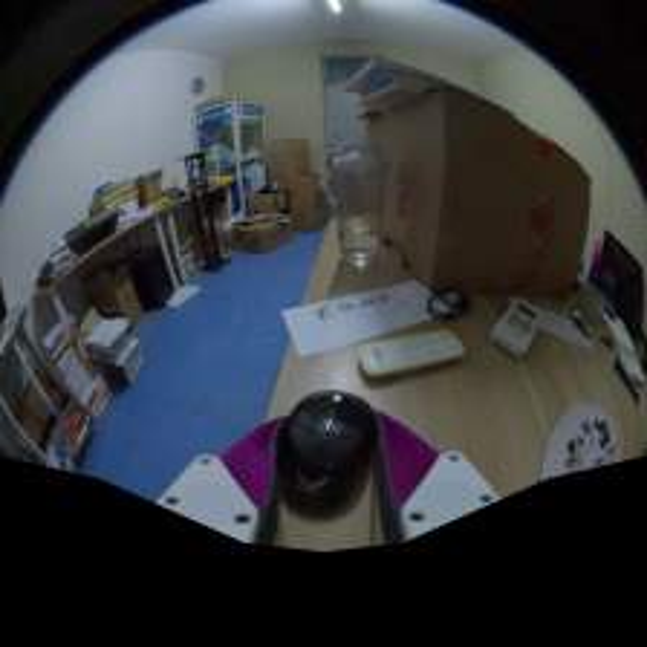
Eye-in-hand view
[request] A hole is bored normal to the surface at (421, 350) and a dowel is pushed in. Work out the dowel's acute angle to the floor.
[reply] 87 deg
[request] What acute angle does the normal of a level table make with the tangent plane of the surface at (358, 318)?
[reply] 89 deg
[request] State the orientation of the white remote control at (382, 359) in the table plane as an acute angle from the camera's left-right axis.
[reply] 10 deg
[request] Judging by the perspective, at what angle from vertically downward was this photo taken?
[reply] 52 deg
